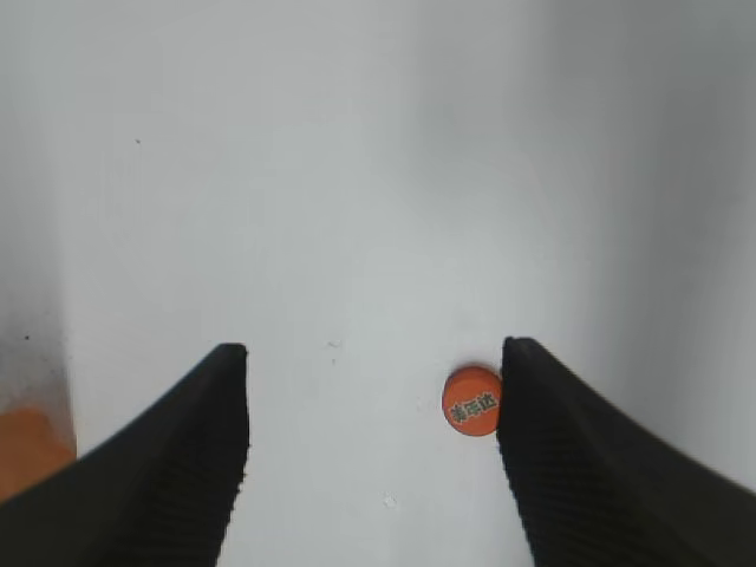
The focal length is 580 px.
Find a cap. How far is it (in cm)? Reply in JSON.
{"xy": [471, 403], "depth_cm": 27.2}
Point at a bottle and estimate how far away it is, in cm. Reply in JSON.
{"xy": [26, 454], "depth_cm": 31.2}
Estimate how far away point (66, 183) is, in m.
0.31
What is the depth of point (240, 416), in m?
0.11
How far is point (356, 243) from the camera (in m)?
0.28
